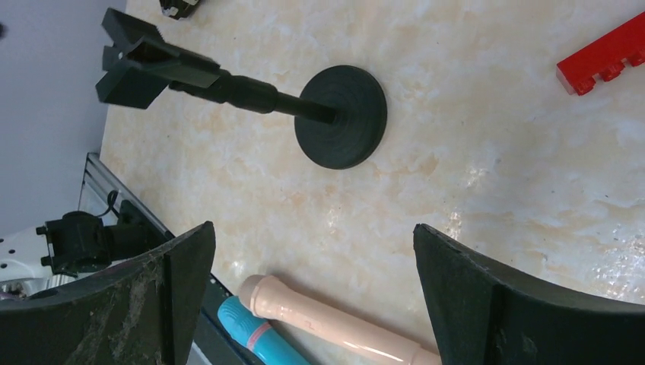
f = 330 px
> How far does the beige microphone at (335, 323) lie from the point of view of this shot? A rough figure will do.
Roughly 33cm
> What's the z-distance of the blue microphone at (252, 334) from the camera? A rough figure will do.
Roughly 39cm
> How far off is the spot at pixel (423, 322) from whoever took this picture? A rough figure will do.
Roughly 31cm
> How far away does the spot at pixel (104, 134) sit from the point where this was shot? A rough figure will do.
Roughly 71cm
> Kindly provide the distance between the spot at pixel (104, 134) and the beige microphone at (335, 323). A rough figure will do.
Roughly 66cm
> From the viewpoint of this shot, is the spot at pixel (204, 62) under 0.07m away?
No
